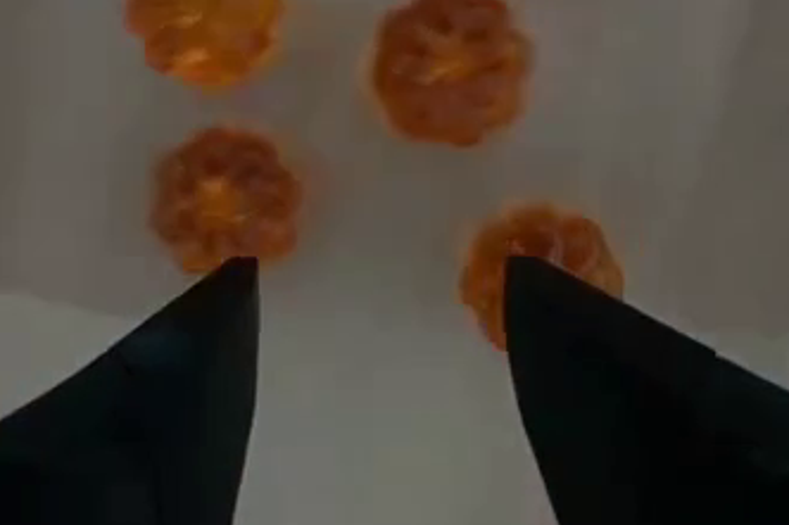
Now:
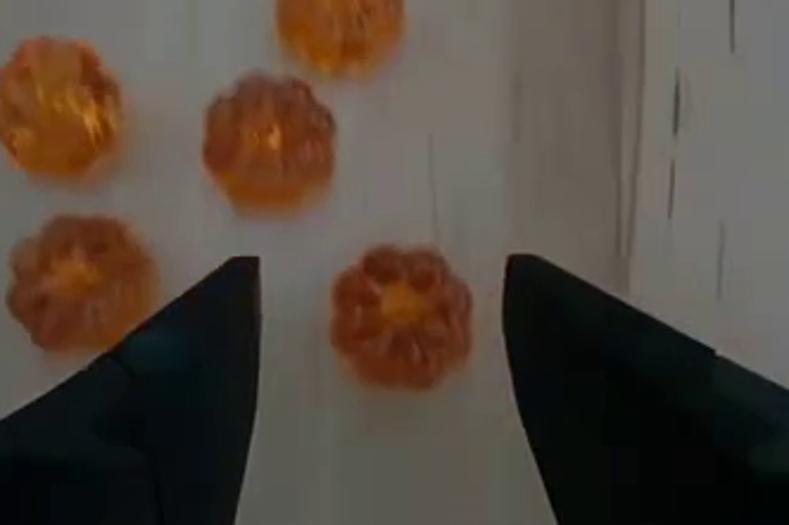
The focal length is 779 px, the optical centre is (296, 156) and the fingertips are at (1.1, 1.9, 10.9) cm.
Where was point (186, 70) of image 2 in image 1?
out of view
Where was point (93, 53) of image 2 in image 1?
out of view
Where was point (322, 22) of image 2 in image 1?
out of view
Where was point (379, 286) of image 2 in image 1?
[525, 251]
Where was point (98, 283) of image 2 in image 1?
[243, 212]
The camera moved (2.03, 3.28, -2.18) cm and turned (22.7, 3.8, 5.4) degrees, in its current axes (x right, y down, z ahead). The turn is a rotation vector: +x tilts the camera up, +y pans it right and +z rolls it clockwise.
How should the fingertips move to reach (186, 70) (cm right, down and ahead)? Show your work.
Match in image 1: out of view, so can't triangulate
Depth by eye ~ 14.1 cm
Right of the camera = (x - centre x) * depth / focal length = (186 - 296) * 14.1 / 779 = -2.0 cm
Down from the camera = (y - centre y) * depth / focal length = (70 - 156) * 14.1 / 779 = -1.6 cm
Offset = (right, down, depth) - fingertips = (-2.0, -1.6, 14.1) - (1.1, 1.9, 10.9) = (-3.1, -3.5, 3.2) cm
Between the fingers? no
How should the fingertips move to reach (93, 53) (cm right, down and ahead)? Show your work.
Match in image 1: out of view, so can't triangulate
Depth by eye ~ 13.4 cm
Right of the camera = (x - centre x) * depth / focal length = (93 - 296) * 13.4 / 779 = -3.5 cm
Down from the camera = (y - centre y) * depth / focal length = (53 - 156) * 13.4 / 779 = -1.8 cm
Offset = (right, down, depth) - fingertips = (-3.5, -1.8, 13.4) - (1.1, 1.9, 10.9) = (-4.6, -3.7, 2.5) cm
Between the fingers? no
